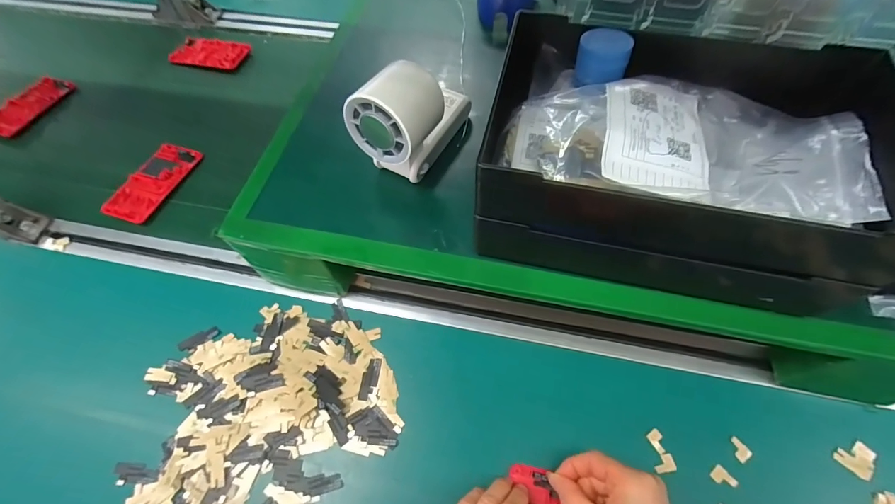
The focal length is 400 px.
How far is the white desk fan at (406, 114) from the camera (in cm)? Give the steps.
Opposite edges: (435, 78), (372, 161)
Real size ≈ 9.0 cm
Size in pixels = √((435 - 372)² + (161 - 78)²) = 104 px
Distance = focal length × real size / size in pixels = 400 × 9.0 / 104 = 34.6 cm
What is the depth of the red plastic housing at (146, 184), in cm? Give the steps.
Opposite edges: (186, 147), (119, 219)
Real size ≈ 12.6 cm
Size in pixels = √((186 - 119)² + (219 - 147)²) = 98 px
Distance = focal length × real size / size in pixels = 400 × 12.6 / 98 = 51.4 cm
